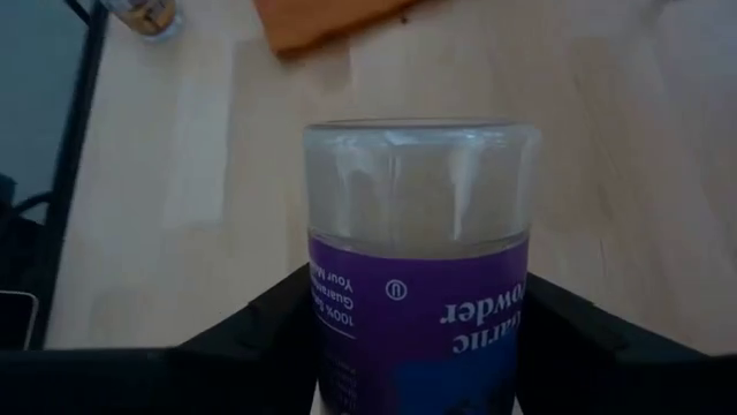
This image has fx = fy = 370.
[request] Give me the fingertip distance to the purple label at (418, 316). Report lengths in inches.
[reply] The gap is 1.8 in.
